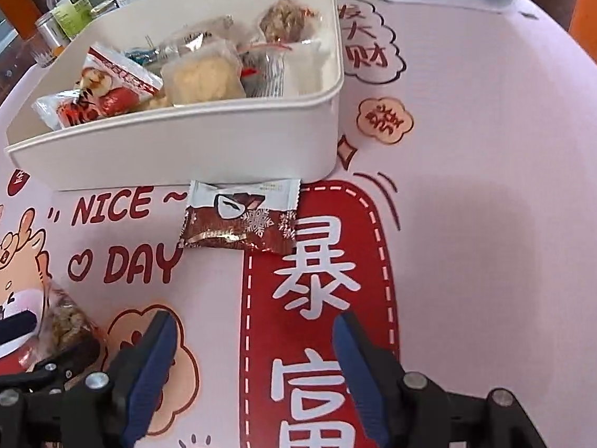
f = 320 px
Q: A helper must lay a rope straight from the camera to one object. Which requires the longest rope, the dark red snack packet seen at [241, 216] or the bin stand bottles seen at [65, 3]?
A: The bin stand bottles.
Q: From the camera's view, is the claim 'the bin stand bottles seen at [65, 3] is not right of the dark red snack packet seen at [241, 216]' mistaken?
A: No.
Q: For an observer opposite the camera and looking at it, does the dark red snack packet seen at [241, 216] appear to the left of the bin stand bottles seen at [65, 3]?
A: Yes.
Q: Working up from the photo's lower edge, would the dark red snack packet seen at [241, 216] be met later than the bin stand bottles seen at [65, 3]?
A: No.
